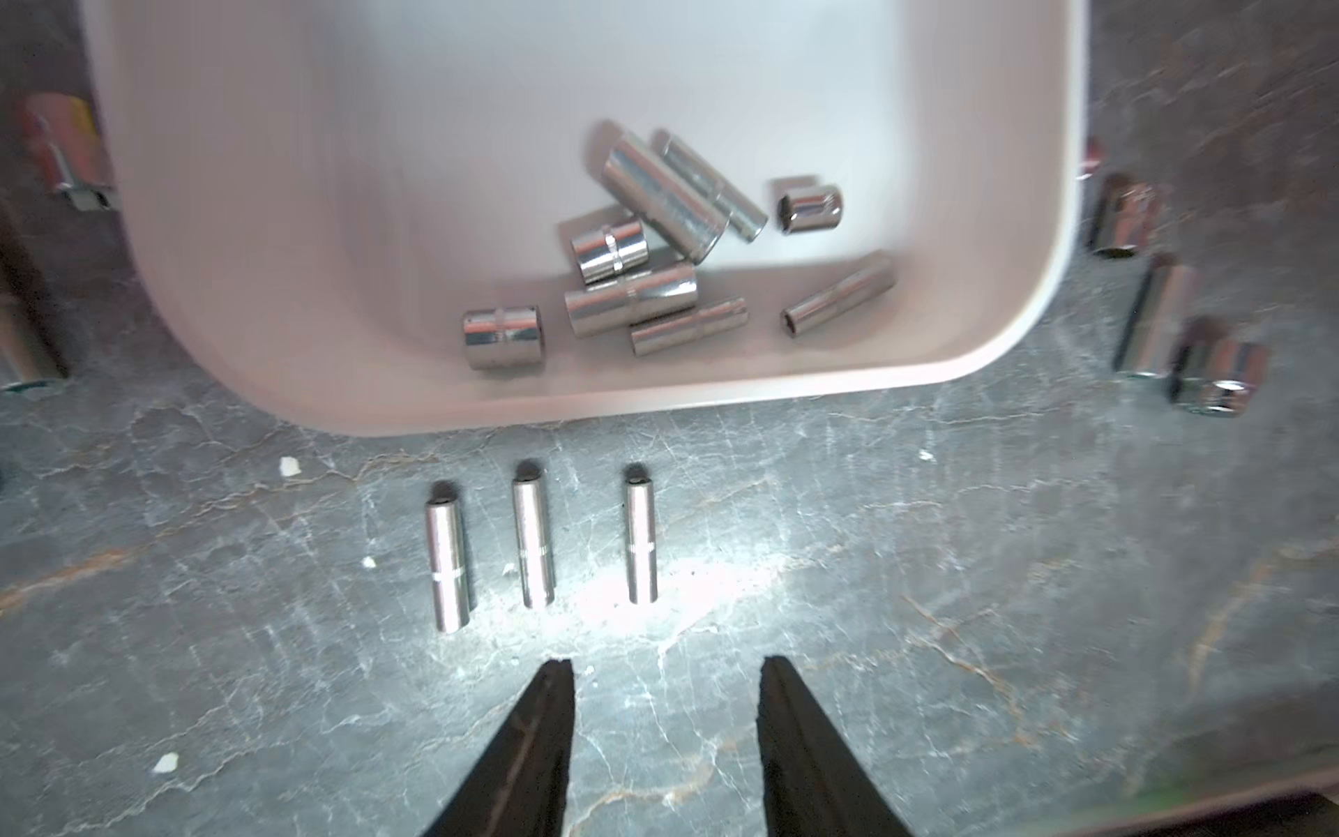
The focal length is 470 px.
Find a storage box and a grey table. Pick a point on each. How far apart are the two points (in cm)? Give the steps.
Storage box: at (254, 217), depth ≈ 12.7 cm
Grey table: at (943, 579), depth ≈ 21.9 cm
Difference across the image ≈ 27.0 cm
Depth difference = 21.9 - 12.7 = 9.2 cm
Distance = √(difference across the image² + depth difference²) = √(27.0² + 9.2²) = 28.5 cm
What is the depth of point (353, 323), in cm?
16.9
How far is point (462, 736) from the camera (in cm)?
19.2
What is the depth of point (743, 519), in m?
0.201
